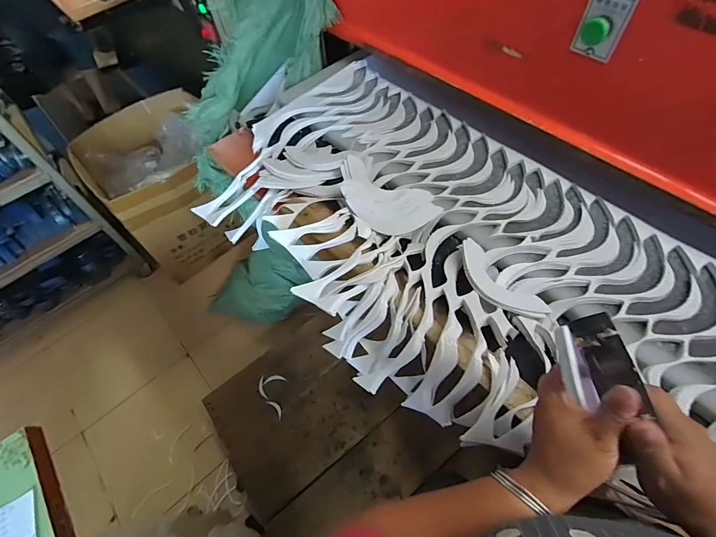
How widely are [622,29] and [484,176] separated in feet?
0.96

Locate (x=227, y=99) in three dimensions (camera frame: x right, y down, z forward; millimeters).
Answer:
(-333, -431, 938)

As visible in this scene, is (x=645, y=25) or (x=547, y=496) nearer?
(x=547, y=496)

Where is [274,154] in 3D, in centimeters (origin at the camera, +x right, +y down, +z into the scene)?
(-18.1, -24.8, 79.7)

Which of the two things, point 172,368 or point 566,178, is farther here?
point 172,368

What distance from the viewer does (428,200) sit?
2.257ft

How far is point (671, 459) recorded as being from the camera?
291 millimetres

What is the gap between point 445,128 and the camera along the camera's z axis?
31.32 inches

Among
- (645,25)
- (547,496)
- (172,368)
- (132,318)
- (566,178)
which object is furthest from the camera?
(132,318)

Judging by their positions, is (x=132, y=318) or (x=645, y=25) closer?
(x=645, y=25)

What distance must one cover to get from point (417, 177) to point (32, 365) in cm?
204.2

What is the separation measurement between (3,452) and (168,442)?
2.434ft

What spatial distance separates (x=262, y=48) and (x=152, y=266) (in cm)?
136.1

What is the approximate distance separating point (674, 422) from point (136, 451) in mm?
1741

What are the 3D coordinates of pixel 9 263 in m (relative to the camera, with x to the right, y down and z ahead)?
(-1.439, -0.022, 1.512)

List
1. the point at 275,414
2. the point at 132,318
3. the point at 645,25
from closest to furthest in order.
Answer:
the point at 645,25 → the point at 275,414 → the point at 132,318

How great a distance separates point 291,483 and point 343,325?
0.97m

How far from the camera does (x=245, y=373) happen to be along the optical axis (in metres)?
1.49

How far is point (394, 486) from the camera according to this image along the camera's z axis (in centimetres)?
123.4

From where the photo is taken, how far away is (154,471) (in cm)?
142.4

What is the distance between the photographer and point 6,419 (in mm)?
1620

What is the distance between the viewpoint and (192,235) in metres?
1.73

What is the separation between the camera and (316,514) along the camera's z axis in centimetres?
124.5
